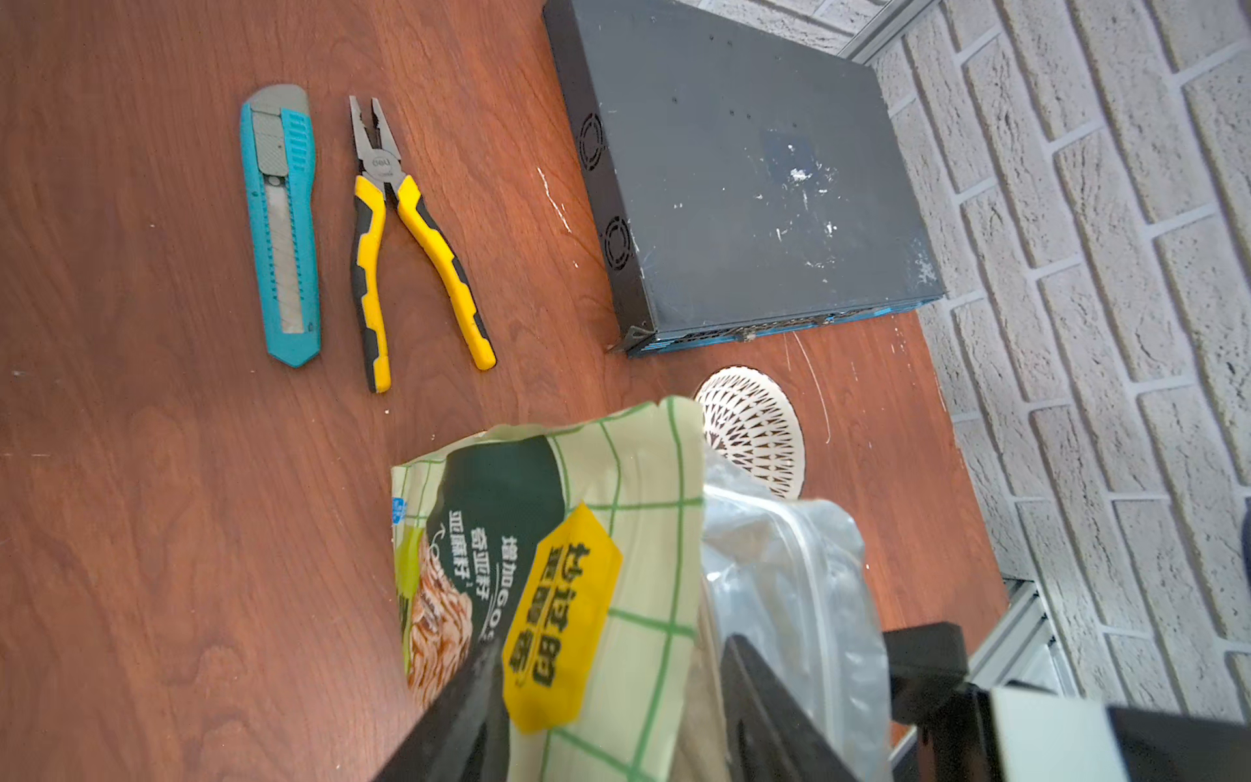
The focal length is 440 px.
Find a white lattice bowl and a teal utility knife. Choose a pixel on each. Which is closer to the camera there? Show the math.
White lattice bowl: at (753, 433), depth ≈ 36.8 cm
Teal utility knife: at (275, 126), depth ≈ 25.3 cm
Compare the depths: 25.3 < 36.8
Closer: teal utility knife
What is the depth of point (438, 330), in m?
0.29
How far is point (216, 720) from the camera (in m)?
0.21
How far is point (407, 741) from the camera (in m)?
0.07
